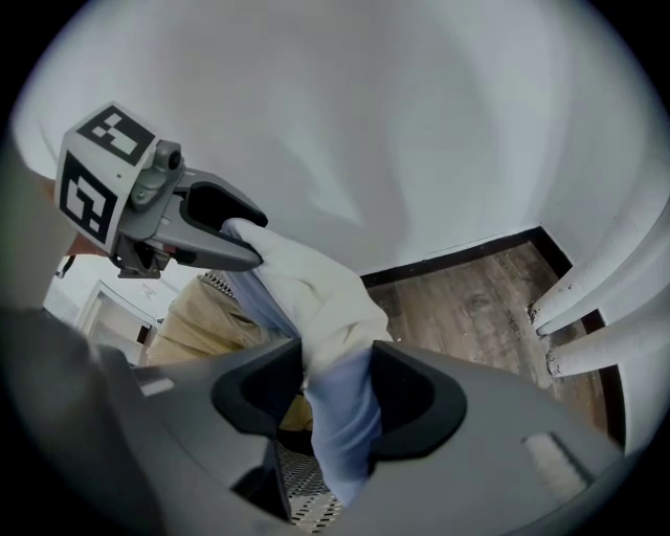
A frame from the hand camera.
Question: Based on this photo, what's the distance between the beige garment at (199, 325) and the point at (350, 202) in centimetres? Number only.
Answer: 39.1

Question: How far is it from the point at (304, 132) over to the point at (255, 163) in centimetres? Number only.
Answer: 10.4

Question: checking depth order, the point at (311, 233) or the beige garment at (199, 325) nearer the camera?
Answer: beige garment at (199, 325)

